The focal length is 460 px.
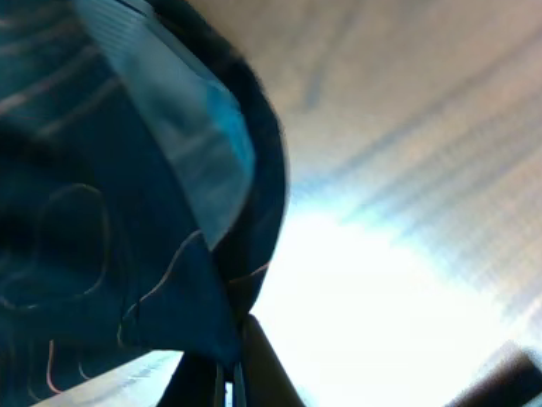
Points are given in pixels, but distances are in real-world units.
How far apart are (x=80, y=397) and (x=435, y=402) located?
8.44 inches

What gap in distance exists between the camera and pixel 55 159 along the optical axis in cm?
21.6

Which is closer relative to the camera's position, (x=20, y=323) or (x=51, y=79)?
(x=51, y=79)

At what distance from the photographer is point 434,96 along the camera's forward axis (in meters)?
0.235

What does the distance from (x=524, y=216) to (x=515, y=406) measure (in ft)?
0.373

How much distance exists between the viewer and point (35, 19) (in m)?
0.196

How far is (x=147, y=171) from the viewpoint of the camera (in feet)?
0.721

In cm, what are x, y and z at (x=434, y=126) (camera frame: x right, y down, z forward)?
(8.2, -4.0, 23.9)

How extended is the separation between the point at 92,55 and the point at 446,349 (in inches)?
10.07

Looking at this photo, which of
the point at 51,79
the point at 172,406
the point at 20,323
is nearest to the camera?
the point at 172,406

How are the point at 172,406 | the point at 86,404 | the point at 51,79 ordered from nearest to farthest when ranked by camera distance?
the point at 172,406, the point at 51,79, the point at 86,404

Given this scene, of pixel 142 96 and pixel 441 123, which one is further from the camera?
pixel 441 123

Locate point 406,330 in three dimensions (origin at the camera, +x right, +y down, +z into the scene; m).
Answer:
(0.077, 0.073, 0.276)

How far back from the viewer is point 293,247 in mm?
250

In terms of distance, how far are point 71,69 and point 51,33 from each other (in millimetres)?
18

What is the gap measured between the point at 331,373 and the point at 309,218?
9.9 centimetres

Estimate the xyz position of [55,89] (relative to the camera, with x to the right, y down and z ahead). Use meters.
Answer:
(-0.103, -0.055, 0.207)

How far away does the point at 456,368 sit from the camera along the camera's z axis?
28.9 centimetres

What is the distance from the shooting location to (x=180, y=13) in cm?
20.5

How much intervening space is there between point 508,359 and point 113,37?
0.946ft

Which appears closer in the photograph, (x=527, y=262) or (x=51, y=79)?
(x=51, y=79)

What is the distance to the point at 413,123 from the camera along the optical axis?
0.237 meters

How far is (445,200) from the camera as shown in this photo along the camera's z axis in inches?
9.97
